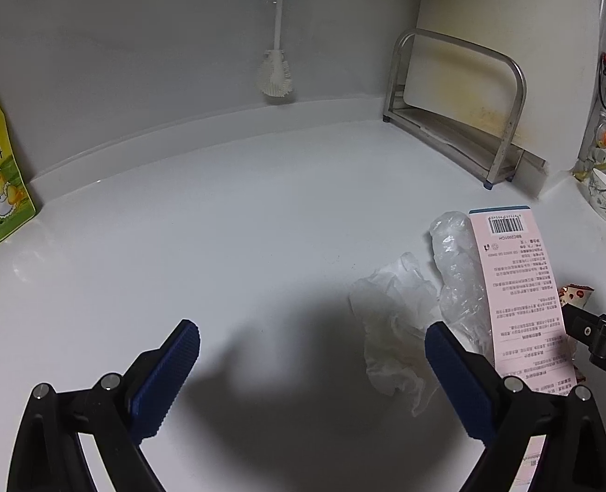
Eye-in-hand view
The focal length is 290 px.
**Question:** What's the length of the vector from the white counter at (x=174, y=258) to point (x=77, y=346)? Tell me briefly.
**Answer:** roughly 10.5cm

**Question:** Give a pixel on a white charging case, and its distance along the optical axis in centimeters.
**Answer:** There isn't a white charging case in this view.

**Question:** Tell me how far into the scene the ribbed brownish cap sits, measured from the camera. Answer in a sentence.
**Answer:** I can't answer that: there isn't a ribbed brownish cap in the photo.

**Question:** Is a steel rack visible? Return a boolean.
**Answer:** True

